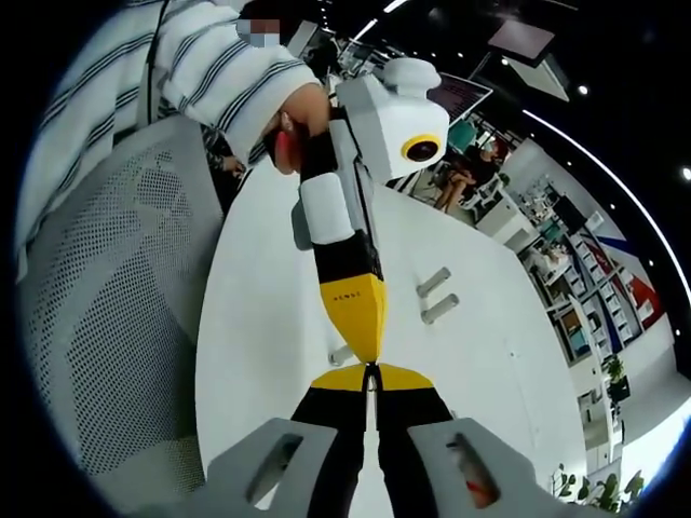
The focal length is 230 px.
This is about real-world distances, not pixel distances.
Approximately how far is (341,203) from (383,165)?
6.9 centimetres

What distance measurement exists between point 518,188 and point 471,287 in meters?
5.715

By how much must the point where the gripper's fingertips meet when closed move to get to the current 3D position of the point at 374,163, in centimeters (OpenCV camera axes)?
(0.6, -13.1, 2.0)

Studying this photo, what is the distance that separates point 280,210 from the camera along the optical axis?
344 mm

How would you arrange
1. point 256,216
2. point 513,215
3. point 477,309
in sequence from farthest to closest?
point 513,215 > point 477,309 > point 256,216

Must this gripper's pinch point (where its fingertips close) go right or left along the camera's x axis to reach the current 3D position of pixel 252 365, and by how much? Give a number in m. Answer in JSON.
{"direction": "left", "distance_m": 0.110}

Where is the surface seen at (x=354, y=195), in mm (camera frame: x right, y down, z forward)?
(-3, -34, 109)

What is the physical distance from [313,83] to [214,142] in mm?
792

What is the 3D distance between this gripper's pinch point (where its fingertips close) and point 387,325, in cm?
18.8

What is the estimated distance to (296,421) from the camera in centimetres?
5.8

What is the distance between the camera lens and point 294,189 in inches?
15.61

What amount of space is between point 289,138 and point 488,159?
94.45 inches

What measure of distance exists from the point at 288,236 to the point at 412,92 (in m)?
0.258

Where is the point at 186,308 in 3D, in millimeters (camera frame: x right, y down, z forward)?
(-206, 52, 210)

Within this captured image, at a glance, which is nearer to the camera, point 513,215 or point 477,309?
point 477,309

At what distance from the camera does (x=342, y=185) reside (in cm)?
10.1

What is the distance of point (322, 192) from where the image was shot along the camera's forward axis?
0.099 m

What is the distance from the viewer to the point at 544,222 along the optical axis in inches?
117.92

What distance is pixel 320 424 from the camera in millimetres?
58

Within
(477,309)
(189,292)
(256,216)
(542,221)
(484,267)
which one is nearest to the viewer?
(189,292)

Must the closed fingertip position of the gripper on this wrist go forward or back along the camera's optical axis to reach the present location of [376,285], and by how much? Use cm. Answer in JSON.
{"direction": "back", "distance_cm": 2.0}

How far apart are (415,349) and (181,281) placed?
12.57 inches

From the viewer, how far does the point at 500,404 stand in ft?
1.020

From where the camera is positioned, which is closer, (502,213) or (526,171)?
(502,213)

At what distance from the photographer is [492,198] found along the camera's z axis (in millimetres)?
3091

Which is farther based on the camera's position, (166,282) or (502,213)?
(502,213)

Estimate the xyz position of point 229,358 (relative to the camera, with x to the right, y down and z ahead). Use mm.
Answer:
(-127, 92, 183)
